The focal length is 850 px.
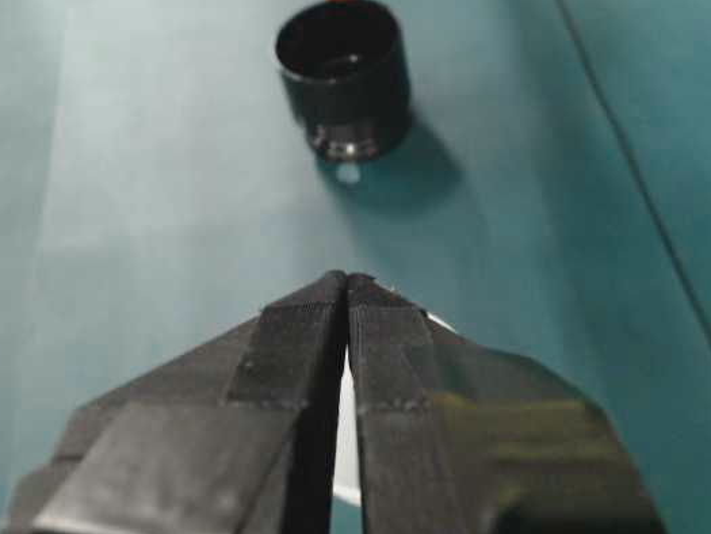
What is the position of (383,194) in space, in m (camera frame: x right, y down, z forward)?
(0.016, -0.040, 0.471)

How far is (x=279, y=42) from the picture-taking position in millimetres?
471

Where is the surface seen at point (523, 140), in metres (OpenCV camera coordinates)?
(0.095, -0.072, 0.479)

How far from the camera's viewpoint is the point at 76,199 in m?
0.513

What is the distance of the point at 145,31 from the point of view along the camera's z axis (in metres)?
0.610

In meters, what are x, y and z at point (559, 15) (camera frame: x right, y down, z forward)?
(0.131, -0.161, 0.542)

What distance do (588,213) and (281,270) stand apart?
16.3 centimetres

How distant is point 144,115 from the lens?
0.551m

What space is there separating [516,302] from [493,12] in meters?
0.234

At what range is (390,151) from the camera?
0.491 metres

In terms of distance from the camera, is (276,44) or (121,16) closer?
(276,44)

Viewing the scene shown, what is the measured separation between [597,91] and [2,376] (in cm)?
36.5

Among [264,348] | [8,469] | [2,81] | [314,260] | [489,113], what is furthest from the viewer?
[2,81]

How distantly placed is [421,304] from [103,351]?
0.165 metres

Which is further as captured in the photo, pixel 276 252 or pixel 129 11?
pixel 129 11

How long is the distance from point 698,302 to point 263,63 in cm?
31.7

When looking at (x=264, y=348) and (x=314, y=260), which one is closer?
(x=264, y=348)

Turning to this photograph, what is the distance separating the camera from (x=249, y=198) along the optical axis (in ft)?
1.598

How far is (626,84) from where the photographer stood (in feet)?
1.617

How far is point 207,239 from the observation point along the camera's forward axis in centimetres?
47.3

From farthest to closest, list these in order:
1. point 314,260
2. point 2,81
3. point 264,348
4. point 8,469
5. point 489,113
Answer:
point 2,81 > point 489,113 > point 314,260 > point 8,469 > point 264,348

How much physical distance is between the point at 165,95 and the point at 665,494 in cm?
39.2

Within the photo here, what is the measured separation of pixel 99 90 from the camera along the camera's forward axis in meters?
0.576
